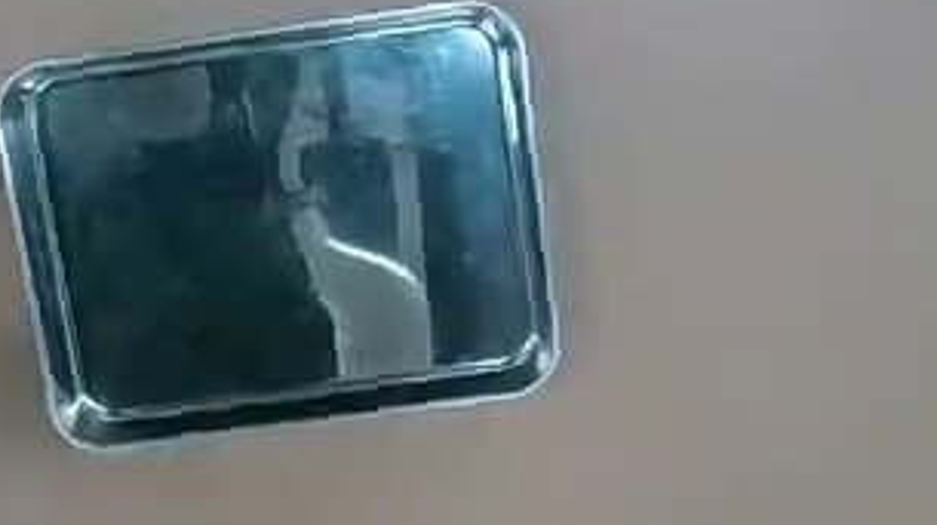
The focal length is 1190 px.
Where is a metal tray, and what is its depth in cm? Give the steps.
Pixel: (281, 225)
Opposite edges: (22, 258), (540, 193)
Span in the image = √((540 - 22)² + (258 - 193)²) = 522 px
Real span ≈ 26.7 cm
Distance = focal length · real span / span in the image = 1190 · 26.7 / 522 = 60.9 cm
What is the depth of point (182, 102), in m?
0.598
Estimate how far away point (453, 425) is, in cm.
63.3
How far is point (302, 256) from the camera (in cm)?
61.0
